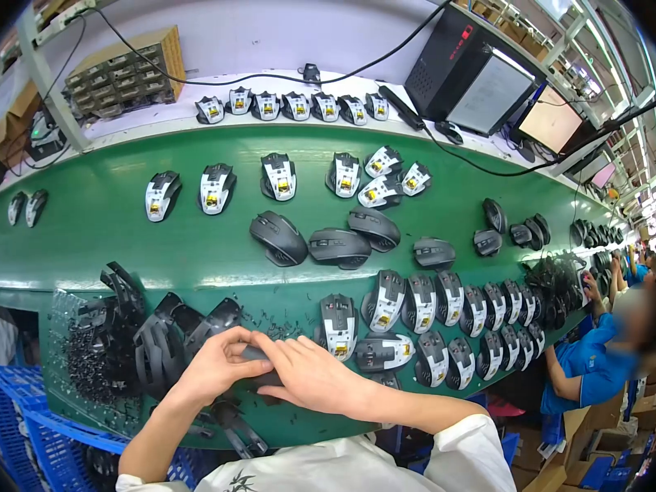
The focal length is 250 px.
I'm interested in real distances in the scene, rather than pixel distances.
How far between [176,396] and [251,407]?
0.17 meters

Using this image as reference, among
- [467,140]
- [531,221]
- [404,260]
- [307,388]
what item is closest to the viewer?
[307,388]

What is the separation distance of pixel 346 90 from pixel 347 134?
0.569 feet

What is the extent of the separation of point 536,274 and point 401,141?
58.0cm

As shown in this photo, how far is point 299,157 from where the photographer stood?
55.6 cm

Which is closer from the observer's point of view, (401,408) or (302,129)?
(401,408)

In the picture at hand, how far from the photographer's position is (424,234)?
55.7 cm

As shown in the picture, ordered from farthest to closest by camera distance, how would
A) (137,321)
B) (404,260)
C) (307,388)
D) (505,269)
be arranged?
1. (505,269)
2. (404,260)
3. (137,321)
4. (307,388)

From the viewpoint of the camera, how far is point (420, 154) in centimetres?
64.7

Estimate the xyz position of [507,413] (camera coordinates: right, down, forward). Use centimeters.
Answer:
(88.3, 79.2, 77.7)

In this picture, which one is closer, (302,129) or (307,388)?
(307,388)

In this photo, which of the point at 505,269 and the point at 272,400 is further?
the point at 505,269

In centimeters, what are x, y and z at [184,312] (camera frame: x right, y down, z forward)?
(-23.1, 10.6, 34.9)

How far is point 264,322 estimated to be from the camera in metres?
0.41

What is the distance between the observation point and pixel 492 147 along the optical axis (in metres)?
0.77

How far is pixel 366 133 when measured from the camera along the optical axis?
25.22 inches

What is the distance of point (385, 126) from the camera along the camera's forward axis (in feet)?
2.09

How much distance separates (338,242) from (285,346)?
0.716 ft

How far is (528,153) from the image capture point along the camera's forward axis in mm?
874

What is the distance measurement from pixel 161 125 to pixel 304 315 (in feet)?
1.99

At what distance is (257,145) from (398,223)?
1.230 feet

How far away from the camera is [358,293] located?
0.47 metres

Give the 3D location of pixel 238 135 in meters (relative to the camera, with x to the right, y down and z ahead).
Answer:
(-0.221, -0.277, 0.554)
